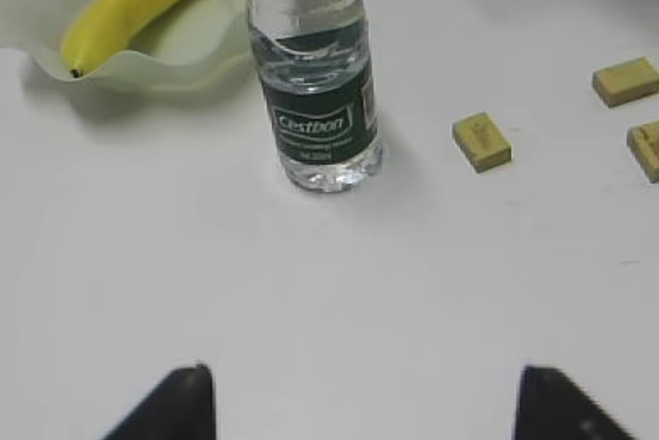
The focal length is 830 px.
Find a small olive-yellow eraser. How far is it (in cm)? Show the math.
Location: (630, 80)
Opposite edges: (597, 91), (656, 71)
Size in pixels = √((656 - 597)² + (91 - 71)²) = 62 px
Actual size ≈ 3.6 cm
Distance from the camera = focal length · actual size / size in pixels = 830 · 3.6 / 62 = 48.2 cm
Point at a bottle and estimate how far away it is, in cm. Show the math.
Location: (304, 7)
Opposite edges: (252, 37), (366, 21)
Size in pixels = √((366 - 252)² + (37 - 21)²) = 115 px
Actual size ≈ 5.5 cm
Distance from the camera = focal length · actual size / size in pixels = 830 · 5.5 / 115 = 39.7 cm
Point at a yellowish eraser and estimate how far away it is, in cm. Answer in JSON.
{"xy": [479, 138], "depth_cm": 46.4}
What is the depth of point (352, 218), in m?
0.450
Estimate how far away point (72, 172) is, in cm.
49.9
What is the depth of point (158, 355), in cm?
40.9
